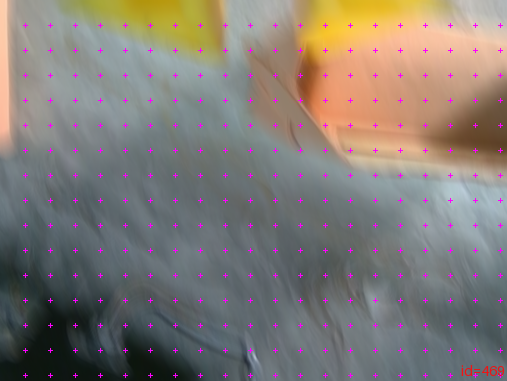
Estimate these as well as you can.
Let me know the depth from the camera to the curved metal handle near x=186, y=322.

23.8 centimetres

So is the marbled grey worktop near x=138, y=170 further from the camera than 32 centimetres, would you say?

no

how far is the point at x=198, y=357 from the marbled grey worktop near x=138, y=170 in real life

13.4 centimetres

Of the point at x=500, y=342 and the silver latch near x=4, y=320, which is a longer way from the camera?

the point at x=500, y=342

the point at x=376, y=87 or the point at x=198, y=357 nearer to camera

the point at x=376, y=87

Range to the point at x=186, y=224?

22.9 centimetres

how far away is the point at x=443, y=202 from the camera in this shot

24.4 centimetres

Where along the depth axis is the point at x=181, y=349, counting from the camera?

25.7 centimetres

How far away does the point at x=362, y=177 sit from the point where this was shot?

23.2 centimetres

